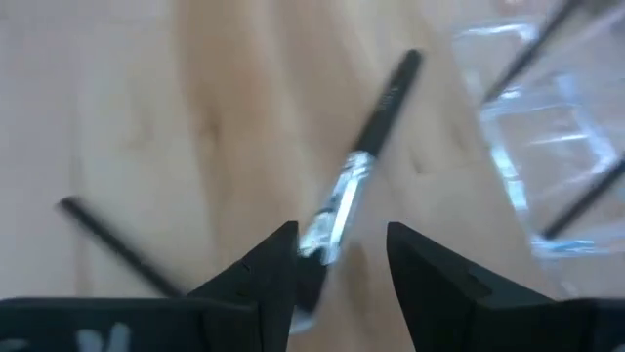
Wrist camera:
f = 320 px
what in-plane offset gets the end effector aligned with the makeup brush seen at (363, 161) in the wrist cam view
(in mm) Reply in plain English. Lining up the fingers on the makeup brush seen at (363, 161) means moving them 11 millimetres right and 14 millimetres up.
Ignoring left-right and up-down, how far ahead of the fingers along the gripper's axis is the makeup brush seen at (363, 161) in mm? Reply in plain English. Along the tool axis, the makeup brush seen at (363, 161) sits beyond the tool tip by 36 millimetres.
